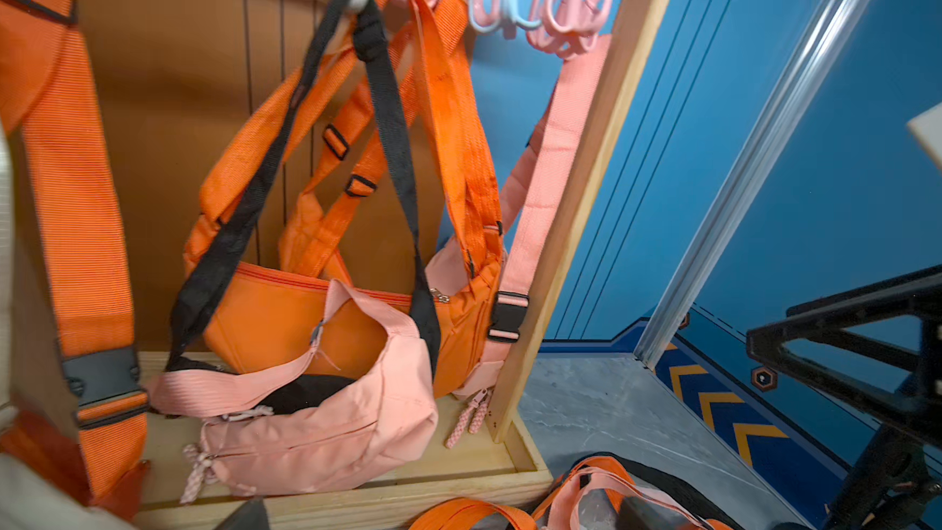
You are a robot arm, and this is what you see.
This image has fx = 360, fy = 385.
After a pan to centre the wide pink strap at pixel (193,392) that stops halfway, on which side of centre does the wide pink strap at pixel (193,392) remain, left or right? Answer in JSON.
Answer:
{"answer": "left"}
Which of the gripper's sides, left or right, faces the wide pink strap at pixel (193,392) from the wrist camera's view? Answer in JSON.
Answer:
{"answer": "left"}
